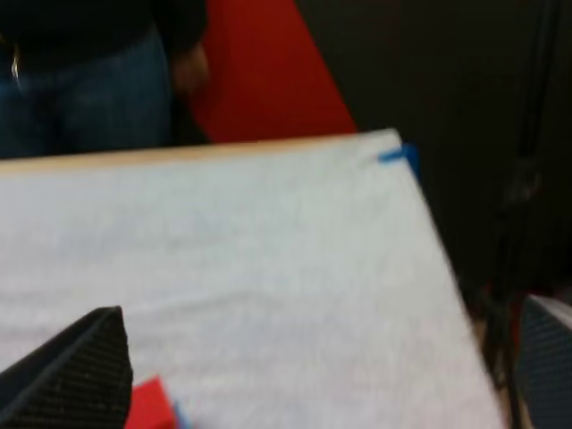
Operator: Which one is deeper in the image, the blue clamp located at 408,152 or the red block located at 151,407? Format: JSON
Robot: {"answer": "blue clamp"}
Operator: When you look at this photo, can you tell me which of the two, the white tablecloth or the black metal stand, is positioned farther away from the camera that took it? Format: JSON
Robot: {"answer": "black metal stand"}
